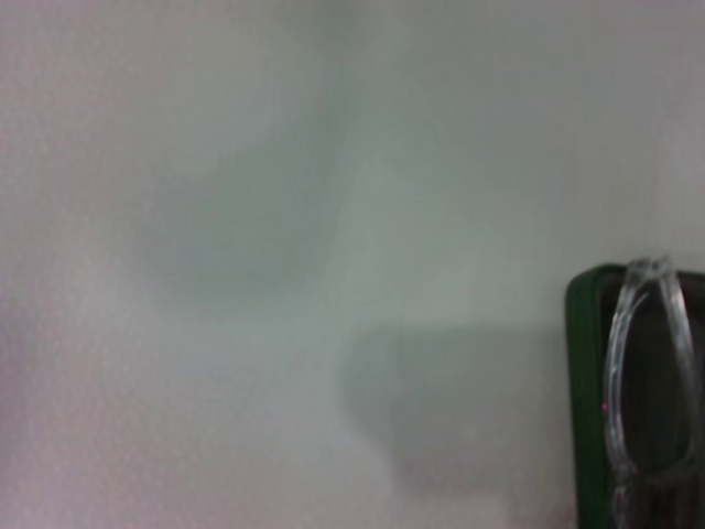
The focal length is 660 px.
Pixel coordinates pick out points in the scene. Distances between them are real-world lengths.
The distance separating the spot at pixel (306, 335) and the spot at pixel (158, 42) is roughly 4 in.
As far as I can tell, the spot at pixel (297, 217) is 8 in from the camera.
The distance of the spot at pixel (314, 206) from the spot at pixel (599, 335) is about 4 in.
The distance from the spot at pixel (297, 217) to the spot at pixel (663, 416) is 5 in.
